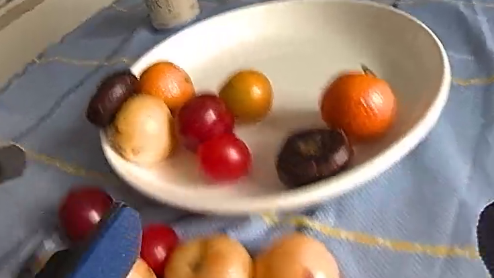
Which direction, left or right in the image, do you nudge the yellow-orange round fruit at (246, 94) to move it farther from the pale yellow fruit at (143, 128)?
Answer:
right
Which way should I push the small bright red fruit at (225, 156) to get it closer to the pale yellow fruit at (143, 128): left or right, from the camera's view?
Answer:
left
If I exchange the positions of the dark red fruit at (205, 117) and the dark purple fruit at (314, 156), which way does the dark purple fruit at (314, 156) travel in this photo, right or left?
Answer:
left
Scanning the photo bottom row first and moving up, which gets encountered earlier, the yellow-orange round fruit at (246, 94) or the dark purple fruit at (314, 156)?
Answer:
the dark purple fruit
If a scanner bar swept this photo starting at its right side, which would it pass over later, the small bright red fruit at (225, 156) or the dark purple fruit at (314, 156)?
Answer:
the small bright red fruit
